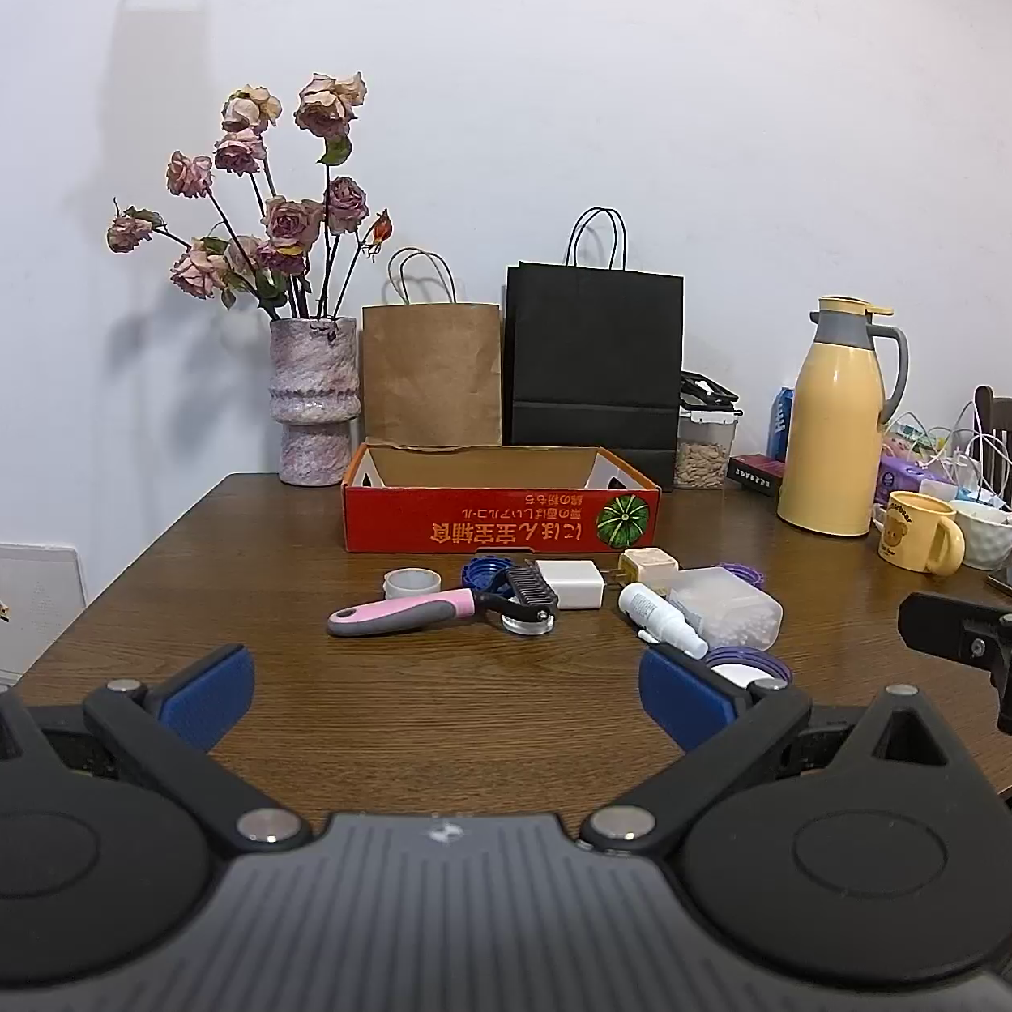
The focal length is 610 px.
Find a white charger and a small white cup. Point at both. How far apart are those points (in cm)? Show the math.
White charger: pixel (574, 578), depth ~ 48.7 cm
Small white cup: pixel (412, 574), depth ~ 50.5 cm
Gap in the image plane ~ 13.3 cm
Depth gap = 50.5 - 48.7 = 1.8 cm
Total distance = sqrt(gap in the image plane**2 + depth gap**2) = sqrt(13.3**2 + 1.8**2) = 13.4 cm
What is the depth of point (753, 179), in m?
0.849
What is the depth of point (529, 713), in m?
0.355
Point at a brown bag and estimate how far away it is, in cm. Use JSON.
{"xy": [431, 359], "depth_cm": 86.1}
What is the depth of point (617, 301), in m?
0.805
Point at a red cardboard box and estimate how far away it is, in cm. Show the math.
Location: (476, 497)
Opposite edges: (343, 497), (658, 500)
Apparent span = sqrt((658 - 343)**2 + (500 - 497)**2) = 315 px
Real span ~ 32.2 cm
Depth = focal length * real span / apparent span = 610 * 32.2 / 315 = 62.4 cm
